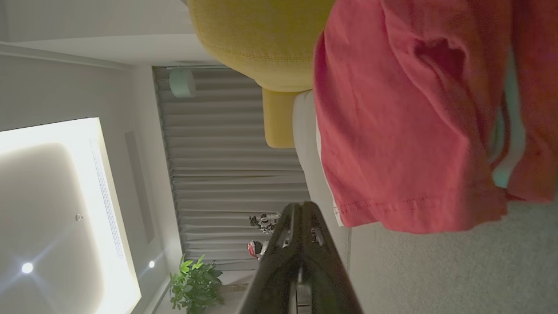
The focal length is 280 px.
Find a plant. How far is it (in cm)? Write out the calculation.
Pixel: (195, 281)
Edges: (172, 303), (216, 270)
Size in pixels = √((216 - 172)² + (303 - 270)²) = 55 px
Physical size ≈ 70.8 cm
Distance from the camera = focal length × physical size / size in pixels = 280 × 70.8 / 55 = 360.4 cm
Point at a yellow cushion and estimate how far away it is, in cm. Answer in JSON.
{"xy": [261, 0], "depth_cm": 49.0}
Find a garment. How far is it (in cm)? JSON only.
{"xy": [432, 19], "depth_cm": 11.4}
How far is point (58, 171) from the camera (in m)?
2.358
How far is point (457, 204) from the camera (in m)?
0.117
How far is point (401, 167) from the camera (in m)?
0.152
